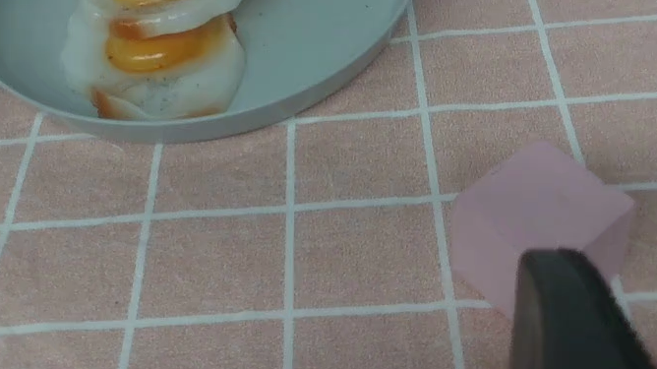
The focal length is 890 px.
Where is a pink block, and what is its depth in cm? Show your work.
Location: (537, 213)
Edge pixels: (489, 301), (587, 169)
Apparent span = sqrt((587 - 489)^2 + (301 - 169)^2) = 164 px
Real span: about 4.6 cm
Distance = focal length * real span / apparent span = 890 * 4.6 / 164 = 25.0 cm
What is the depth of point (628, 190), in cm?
28.2
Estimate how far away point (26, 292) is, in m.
0.279
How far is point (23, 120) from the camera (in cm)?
33.6
